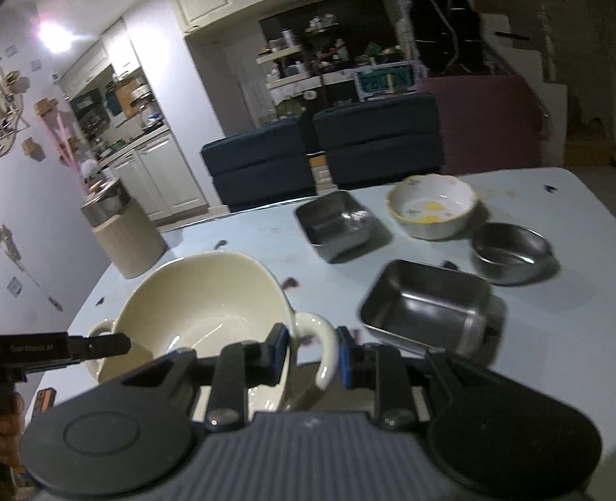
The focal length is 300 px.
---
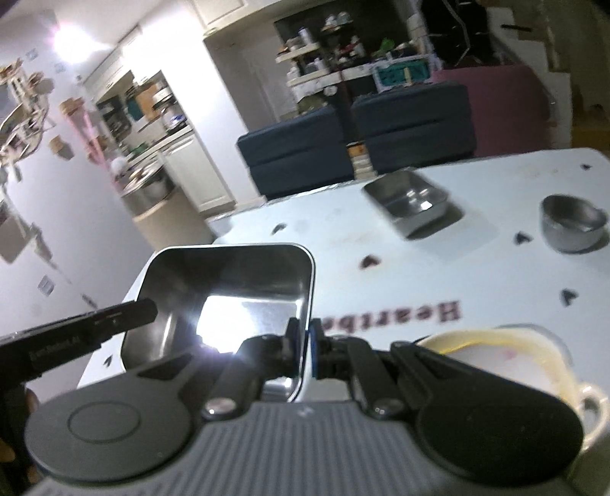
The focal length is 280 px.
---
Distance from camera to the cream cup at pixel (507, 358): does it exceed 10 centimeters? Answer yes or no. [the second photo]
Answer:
yes
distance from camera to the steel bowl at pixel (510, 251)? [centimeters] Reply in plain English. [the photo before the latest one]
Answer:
Approximately 33.9 centimeters.
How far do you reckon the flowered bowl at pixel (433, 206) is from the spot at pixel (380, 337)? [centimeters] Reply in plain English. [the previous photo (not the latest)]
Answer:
Close to 27.7 centimeters.
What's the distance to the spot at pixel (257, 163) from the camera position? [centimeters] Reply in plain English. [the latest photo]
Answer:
99.8 centimeters or so.
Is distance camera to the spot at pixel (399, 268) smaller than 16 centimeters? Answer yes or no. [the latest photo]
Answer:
no
